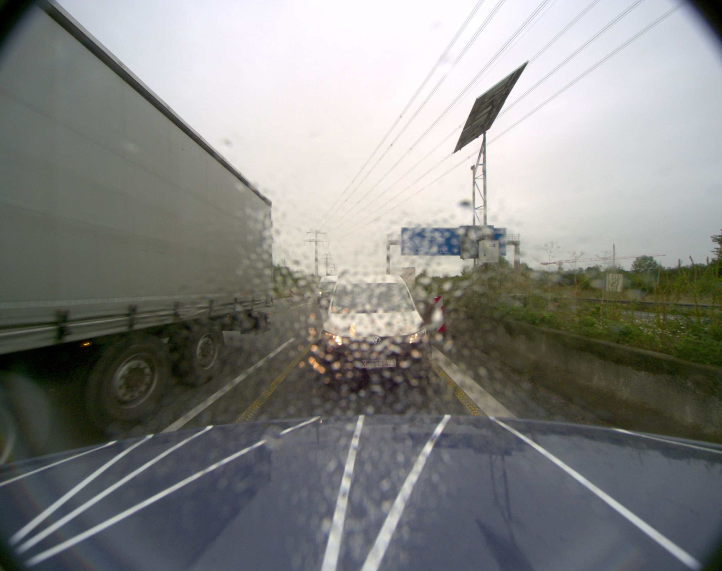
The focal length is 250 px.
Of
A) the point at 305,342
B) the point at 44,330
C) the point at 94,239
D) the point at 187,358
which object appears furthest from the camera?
the point at 305,342

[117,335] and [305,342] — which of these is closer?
[117,335]

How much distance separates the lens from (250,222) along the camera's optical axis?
18.9ft

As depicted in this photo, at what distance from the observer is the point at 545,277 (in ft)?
122

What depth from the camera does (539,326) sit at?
4.03 metres

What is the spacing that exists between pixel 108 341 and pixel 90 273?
69cm

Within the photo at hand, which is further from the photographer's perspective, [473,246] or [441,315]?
[473,246]

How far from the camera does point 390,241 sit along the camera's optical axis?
128 feet

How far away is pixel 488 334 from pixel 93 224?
6.28 m

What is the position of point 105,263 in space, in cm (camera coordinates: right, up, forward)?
(-258, 25, 254)

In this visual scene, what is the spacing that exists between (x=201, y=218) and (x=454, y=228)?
39.1 m

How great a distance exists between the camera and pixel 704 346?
2271 mm

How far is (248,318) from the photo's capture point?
5.98 metres

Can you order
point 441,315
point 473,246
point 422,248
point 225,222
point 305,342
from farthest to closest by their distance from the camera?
point 422,248, point 473,246, point 305,342, point 441,315, point 225,222

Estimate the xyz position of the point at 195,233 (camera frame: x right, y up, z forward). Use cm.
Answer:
(-257, 85, 390)

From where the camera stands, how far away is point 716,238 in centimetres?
2483

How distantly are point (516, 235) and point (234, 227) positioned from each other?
44394mm

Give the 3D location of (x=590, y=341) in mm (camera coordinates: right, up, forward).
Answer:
(2912, -677, 3232)

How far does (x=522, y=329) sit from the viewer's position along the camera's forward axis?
14.7 ft

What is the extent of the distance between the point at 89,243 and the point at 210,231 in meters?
1.98

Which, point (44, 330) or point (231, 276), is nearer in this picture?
point (44, 330)

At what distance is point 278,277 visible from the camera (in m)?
60.7

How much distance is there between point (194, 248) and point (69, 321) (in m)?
1.99
